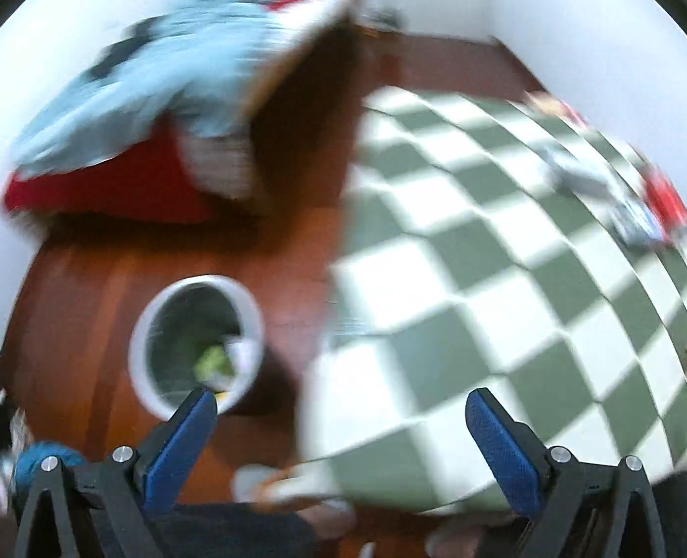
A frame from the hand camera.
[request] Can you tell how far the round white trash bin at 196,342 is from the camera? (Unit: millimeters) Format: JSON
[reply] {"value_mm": 577}
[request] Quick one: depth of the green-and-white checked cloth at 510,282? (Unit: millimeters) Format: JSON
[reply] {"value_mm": 252}
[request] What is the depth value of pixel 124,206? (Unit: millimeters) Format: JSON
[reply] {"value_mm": 812}
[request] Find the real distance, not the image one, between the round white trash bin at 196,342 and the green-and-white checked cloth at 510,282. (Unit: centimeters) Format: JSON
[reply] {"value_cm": 58.2}
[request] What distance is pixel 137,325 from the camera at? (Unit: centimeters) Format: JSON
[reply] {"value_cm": 79.2}
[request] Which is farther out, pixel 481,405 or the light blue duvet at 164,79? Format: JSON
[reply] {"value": "light blue duvet at 164,79"}
